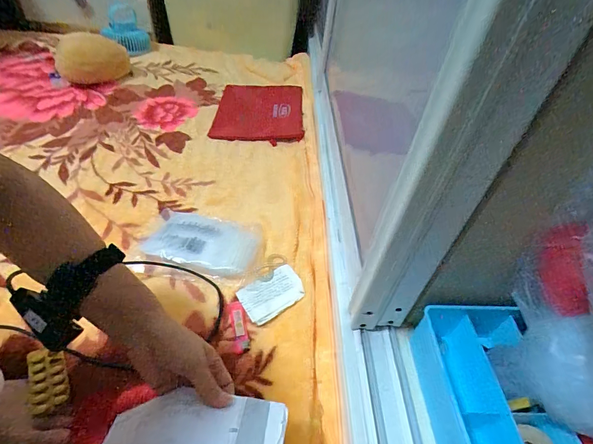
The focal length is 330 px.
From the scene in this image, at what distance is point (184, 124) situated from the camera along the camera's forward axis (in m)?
0.893

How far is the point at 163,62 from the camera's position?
1.066m

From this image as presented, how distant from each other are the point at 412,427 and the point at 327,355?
0.135 m

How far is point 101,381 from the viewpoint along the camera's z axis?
426 mm

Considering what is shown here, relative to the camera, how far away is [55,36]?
112.3 centimetres

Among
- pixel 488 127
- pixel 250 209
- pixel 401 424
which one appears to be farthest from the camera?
pixel 250 209

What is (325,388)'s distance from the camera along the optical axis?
1.450 feet

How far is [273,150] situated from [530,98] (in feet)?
2.176

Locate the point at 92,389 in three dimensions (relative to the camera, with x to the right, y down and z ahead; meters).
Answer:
(-0.259, 0.212, 0.420)

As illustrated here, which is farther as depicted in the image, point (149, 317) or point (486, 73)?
point (149, 317)

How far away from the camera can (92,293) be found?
0.332 metres

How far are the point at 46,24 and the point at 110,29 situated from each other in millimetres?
207

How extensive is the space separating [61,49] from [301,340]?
1.264 metres

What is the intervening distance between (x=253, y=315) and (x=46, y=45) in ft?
4.116

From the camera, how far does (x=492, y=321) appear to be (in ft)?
1.409

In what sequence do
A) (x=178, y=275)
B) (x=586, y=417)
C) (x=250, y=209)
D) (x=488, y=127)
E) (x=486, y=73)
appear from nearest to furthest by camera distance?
(x=486, y=73) < (x=488, y=127) < (x=586, y=417) < (x=178, y=275) < (x=250, y=209)

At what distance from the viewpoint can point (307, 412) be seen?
1.379ft

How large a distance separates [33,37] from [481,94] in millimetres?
1487

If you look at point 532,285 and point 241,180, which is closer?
point 532,285

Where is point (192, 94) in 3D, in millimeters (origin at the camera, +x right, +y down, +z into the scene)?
(-313, -387, 1002)

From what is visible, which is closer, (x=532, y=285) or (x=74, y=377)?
(x=532, y=285)

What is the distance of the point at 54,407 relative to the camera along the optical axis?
40.4 cm

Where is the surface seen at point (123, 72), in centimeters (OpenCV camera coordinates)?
(-56.5, -49.0, 108.4)
